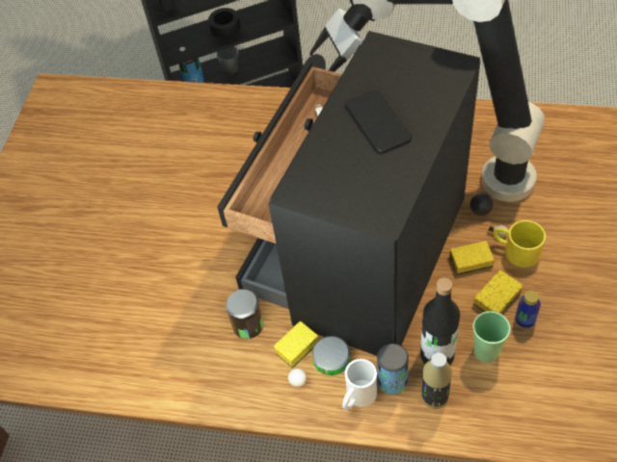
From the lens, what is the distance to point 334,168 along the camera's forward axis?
5.276 feet

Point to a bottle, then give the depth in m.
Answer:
(436, 382), 1.707 m

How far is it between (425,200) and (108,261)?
34.38 inches

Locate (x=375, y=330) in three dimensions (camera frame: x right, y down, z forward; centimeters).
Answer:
(14.3, 21.3, 179.7)

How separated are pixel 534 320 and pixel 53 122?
1429 mm

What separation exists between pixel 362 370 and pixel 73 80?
4.239 ft

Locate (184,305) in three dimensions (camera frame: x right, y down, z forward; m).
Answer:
(-0.296, 0.179, 2.011)

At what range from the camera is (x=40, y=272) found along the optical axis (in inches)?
82.63

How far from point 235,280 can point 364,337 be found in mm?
376

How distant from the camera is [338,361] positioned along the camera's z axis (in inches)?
73.05

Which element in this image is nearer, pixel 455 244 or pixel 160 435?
pixel 455 244

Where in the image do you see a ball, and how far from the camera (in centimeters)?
[297, 377], 183.7 centimeters

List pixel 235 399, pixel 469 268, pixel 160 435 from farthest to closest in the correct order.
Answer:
1. pixel 160 435
2. pixel 469 268
3. pixel 235 399

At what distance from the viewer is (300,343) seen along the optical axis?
1884mm

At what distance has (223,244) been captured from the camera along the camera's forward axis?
2104 mm

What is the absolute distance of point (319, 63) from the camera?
6.889 feet

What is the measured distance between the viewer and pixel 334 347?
1875mm

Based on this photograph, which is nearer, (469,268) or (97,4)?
(469,268)

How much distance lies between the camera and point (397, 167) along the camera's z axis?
1.597 meters
